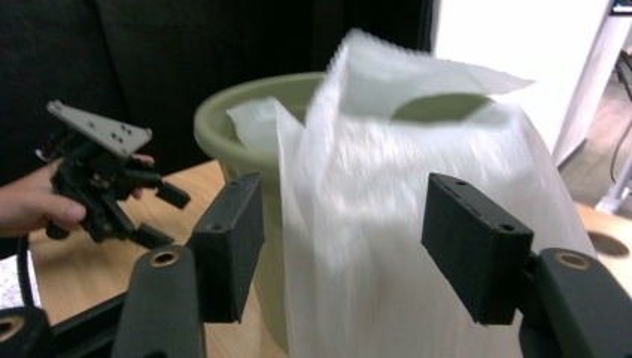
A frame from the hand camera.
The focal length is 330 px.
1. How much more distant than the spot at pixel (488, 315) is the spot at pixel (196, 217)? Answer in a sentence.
The depth gap between the spot at pixel (488, 315) and the farther spot at pixel (196, 217) is 38.3 centimeters.
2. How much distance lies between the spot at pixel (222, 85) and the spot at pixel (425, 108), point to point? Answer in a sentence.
Measured in 3D, the distance from the spot at pixel (222, 85) to the spot at pixel (425, 108) is 115.8 centimeters.
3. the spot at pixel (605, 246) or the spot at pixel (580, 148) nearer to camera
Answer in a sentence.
Between the spot at pixel (605, 246) and the spot at pixel (580, 148), the one more in the foreground is the spot at pixel (605, 246).
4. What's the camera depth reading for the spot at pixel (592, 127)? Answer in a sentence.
Looking through the camera, the spot at pixel (592, 127) is about 237.4 centimeters away.
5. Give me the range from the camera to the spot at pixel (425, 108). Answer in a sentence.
In camera coordinates, the spot at pixel (425, 108) has a depth of 29.8 centimeters.
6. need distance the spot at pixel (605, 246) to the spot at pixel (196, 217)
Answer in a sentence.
The direct distance between the spot at pixel (605, 246) and the spot at pixel (196, 217) works out to 52.5 centimeters.
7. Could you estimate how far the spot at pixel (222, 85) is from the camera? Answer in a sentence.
The distance from the camera to the spot at pixel (222, 85) is 130.8 centimeters.
